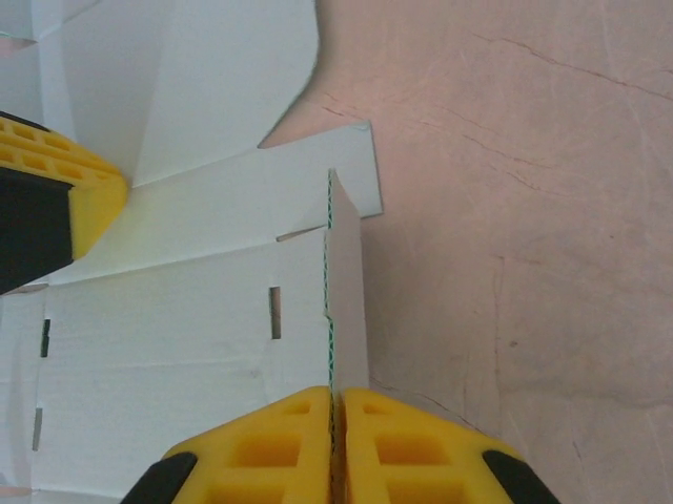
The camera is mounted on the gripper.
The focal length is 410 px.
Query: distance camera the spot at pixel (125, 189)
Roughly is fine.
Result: 20 centimeters
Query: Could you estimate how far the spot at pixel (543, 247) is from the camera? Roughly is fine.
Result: 13 centimeters
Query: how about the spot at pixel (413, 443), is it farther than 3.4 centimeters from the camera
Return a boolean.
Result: True
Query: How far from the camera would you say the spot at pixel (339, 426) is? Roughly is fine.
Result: 8 centimeters
